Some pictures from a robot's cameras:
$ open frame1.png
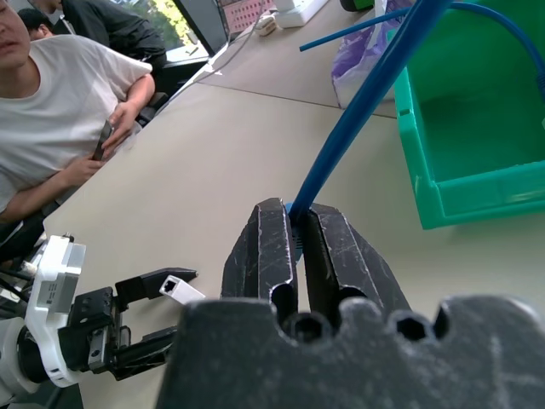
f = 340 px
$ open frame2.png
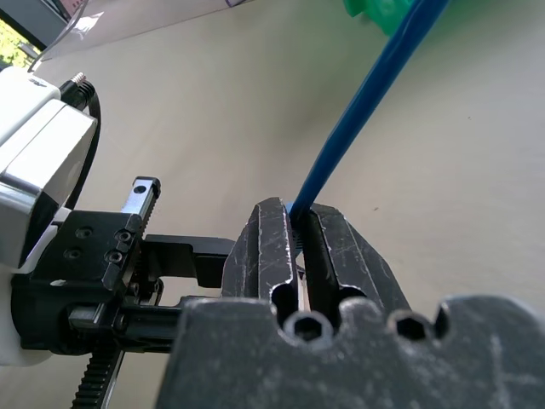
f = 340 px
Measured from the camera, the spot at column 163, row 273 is one hundred forty-three millimetres away.
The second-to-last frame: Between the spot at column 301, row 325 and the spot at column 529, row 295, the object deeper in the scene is the spot at column 529, row 295.
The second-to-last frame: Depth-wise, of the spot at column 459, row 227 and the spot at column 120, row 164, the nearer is the spot at column 459, row 227.
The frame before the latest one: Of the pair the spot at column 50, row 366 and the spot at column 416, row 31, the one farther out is the spot at column 50, row 366.
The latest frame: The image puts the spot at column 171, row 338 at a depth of one hundred six millimetres.
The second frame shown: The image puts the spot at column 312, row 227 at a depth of eighty-five millimetres.
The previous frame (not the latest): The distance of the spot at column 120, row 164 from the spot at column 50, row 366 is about five hundred nineteen millimetres.
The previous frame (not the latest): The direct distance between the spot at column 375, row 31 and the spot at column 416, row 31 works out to three hundred two millimetres.
